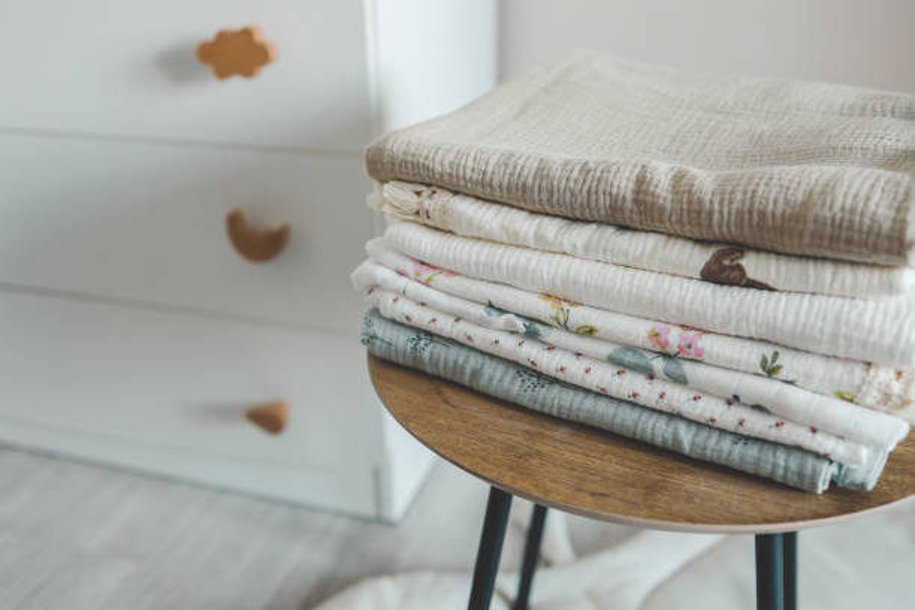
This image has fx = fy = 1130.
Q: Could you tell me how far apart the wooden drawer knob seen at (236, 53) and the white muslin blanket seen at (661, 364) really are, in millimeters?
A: distance from the wooden drawer knob seen at (236, 53) to the white muslin blanket seen at (661, 364) is roughly 456 mm
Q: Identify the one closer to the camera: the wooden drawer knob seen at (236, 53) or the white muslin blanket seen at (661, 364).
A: In this photo, of the wooden drawer knob seen at (236, 53) and the white muslin blanket seen at (661, 364), the one closer to the camera is the white muslin blanket.
